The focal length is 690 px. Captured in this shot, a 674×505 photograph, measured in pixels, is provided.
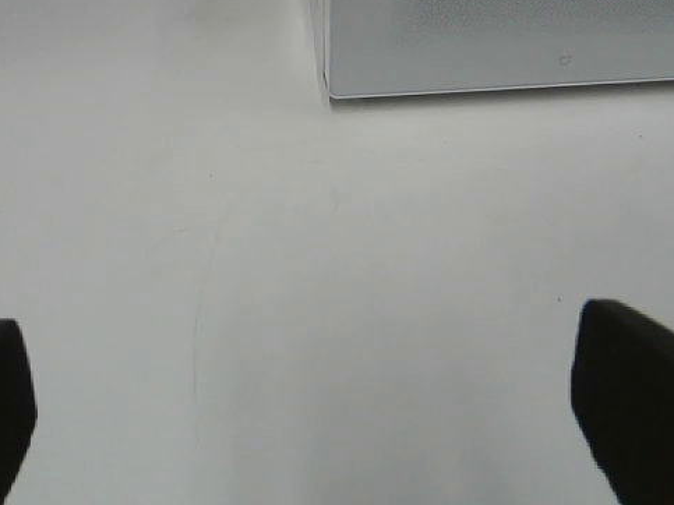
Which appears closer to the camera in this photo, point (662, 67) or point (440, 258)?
point (440, 258)

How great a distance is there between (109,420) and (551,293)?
26.8cm

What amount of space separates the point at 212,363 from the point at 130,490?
0.258 ft

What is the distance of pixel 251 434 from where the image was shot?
37.3 centimetres

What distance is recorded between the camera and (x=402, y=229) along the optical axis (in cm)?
46.1

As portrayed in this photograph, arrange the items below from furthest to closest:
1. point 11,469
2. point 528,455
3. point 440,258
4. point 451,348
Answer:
point 440,258 → point 451,348 → point 528,455 → point 11,469

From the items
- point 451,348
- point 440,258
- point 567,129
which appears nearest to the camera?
point 451,348

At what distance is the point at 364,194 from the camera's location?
0.480 metres

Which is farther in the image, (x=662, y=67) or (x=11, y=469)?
(x=662, y=67)

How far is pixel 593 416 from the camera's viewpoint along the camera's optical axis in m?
0.121

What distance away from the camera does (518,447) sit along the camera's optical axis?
372 millimetres

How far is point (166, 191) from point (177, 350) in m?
0.129

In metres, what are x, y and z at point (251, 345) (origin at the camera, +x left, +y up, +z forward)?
(0.050, -0.054, 0.406)

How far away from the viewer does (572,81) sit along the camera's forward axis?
536 mm

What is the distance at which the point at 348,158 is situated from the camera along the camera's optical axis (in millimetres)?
502

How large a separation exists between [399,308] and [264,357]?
3.42 inches

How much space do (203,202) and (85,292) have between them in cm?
9.9

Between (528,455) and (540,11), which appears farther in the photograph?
(540,11)

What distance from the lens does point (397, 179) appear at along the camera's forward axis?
0.490 meters

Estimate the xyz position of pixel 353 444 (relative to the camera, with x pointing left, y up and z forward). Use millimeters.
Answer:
(-8, -100, 371)

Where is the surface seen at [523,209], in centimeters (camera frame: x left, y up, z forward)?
(-12.6, 2.9, 47.3)

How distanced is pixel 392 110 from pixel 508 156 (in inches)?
3.77

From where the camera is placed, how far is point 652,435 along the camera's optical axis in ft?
0.340
